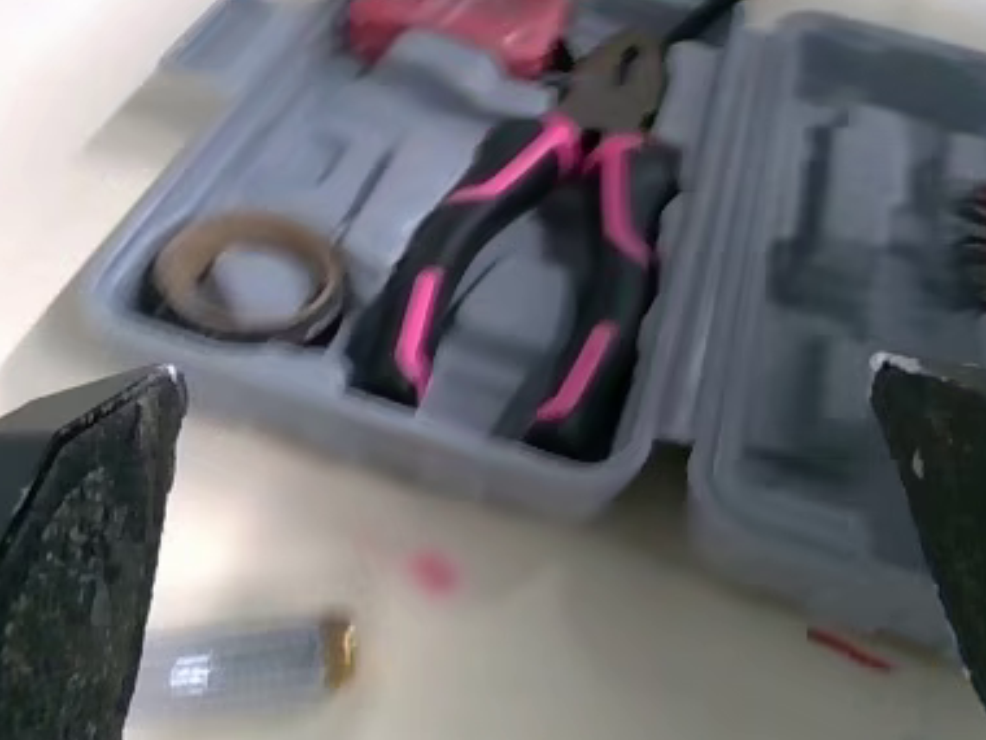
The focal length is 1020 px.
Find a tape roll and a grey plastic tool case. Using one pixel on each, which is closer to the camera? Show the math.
Tape roll: pixel (182, 266), depth ≈ 21.6 cm
Grey plastic tool case: pixel (834, 138), depth ≈ 27.8 cm
Comparison: 21.6 < 27.8
Closer: tape roll
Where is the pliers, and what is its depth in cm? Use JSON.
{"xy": [592, 149], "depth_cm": 26.7}
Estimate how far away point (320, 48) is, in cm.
28.2
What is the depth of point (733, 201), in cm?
25.0
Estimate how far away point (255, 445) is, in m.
0.204
